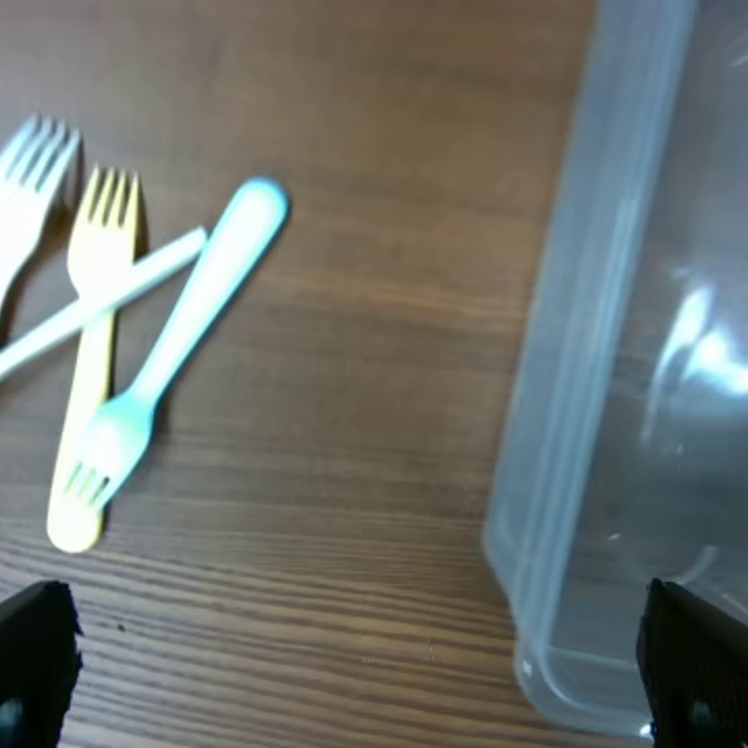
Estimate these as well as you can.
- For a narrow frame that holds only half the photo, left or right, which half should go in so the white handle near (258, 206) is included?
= left
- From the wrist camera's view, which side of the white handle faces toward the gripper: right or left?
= right
